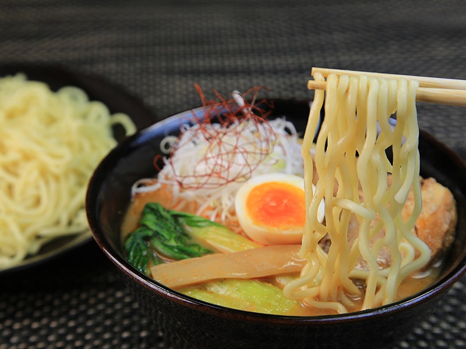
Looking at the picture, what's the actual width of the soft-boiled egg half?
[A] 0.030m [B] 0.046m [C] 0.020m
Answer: [B]
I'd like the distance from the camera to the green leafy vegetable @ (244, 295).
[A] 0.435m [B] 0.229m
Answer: [A]
